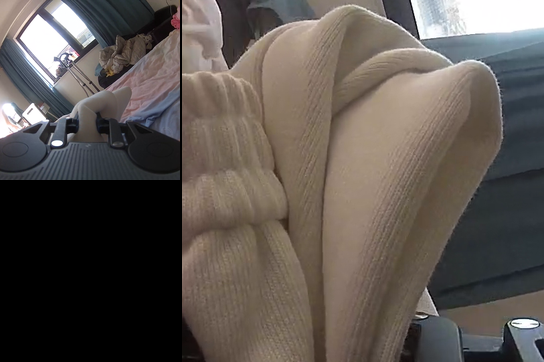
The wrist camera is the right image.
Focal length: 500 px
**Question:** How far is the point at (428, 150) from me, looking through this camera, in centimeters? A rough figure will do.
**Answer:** Its depth is about 10 cm.

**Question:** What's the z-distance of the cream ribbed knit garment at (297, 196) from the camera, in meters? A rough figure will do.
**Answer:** That's 0.10 m.

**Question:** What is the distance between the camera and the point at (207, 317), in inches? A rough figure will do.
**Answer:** Roughly 4 in from the viewpoint.

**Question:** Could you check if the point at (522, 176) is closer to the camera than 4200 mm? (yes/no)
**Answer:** Yes.

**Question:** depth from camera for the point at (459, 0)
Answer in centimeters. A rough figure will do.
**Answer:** About 182 cm from the camera.

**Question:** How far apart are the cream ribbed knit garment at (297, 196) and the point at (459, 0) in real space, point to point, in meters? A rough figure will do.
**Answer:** My estimate is 1.88 m.

